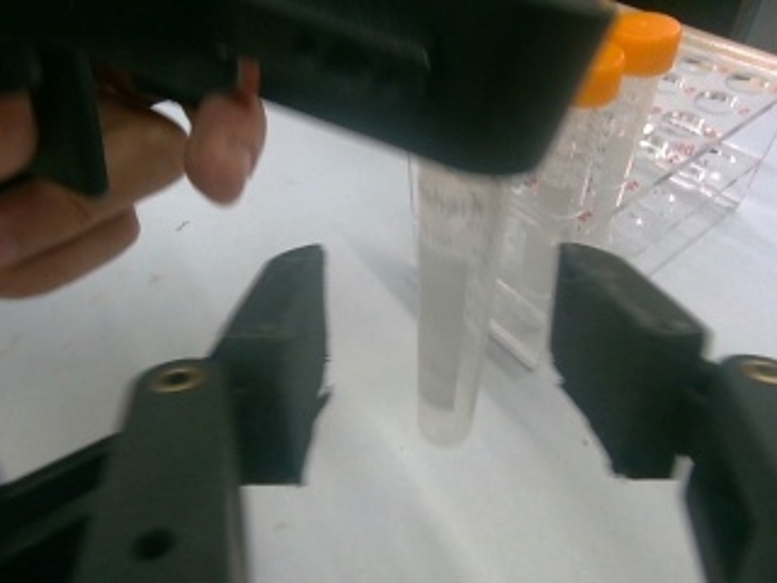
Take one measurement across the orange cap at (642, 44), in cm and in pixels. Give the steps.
Actual size ≈ 1.7 cm
Edges: (620, 44), (678, 44)
Size in the image = 678 - 620 = 58 px
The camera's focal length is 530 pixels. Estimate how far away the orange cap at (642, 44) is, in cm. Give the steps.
Distance from the camera = focal length × actual size / size in the image = 530 × 1.7 / 58 = 15.5 cm
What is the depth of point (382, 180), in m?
0.311
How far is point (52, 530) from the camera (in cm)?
6.2
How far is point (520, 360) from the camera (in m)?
0.220
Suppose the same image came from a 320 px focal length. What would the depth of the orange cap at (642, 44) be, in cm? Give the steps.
Distance from the camera = focal length × actual size / size in the image = 320 × 1.7 / 58 = 9.4 cm
